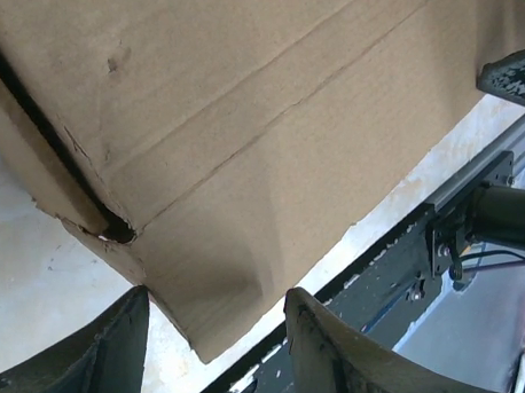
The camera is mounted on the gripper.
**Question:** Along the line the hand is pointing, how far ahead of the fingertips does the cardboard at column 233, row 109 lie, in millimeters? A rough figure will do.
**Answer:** About 31 mm.

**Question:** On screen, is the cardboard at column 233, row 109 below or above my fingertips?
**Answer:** Above.

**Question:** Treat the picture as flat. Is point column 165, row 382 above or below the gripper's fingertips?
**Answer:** Below.

